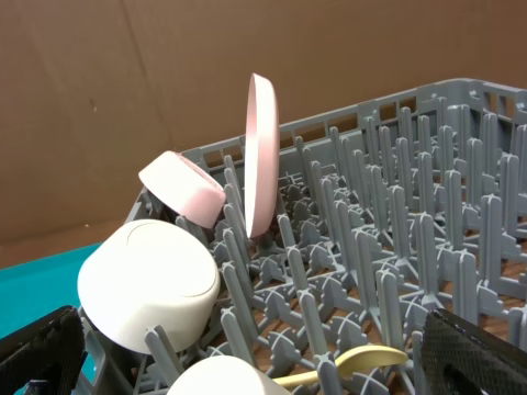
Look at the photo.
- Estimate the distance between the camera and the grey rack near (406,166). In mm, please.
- 452mm
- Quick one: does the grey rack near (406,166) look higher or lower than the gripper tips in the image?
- higher
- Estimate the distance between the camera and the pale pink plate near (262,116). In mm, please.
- 335mm
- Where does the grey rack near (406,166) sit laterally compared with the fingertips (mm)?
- right by 195mm
